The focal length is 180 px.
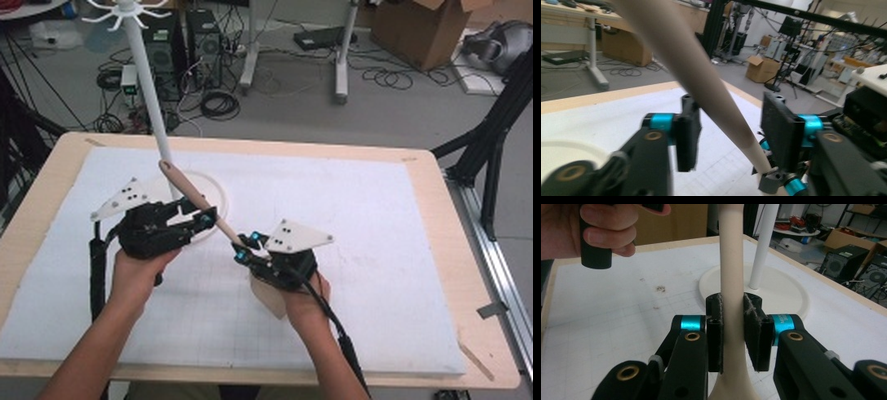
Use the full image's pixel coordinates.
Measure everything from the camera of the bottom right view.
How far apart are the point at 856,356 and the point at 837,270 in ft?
4.70

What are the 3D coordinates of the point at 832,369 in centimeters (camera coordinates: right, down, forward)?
(3.4, 2.0, 5.1)

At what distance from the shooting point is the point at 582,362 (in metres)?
0.21

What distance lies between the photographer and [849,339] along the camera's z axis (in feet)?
0.88

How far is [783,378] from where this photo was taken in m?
0.07

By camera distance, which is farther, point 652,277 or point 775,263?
point 775,263

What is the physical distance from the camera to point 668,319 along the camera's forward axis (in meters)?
0.27

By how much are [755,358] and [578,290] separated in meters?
0.35

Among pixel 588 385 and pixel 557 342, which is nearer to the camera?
pixel 588 385

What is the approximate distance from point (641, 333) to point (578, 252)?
0.400 feet

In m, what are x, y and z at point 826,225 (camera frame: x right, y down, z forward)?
(1.777, -1.203, 2.784)

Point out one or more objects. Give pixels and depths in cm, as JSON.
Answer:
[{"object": "smooth tapered wooden handle", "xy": [730, 281], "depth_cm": 8.7}]

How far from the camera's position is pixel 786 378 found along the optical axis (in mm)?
67

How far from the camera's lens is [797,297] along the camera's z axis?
0.33m

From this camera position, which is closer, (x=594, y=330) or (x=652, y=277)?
(x=594, y=330)

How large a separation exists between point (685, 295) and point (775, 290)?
170mm

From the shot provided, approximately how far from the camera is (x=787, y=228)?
2.62m

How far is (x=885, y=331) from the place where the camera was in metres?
0.29
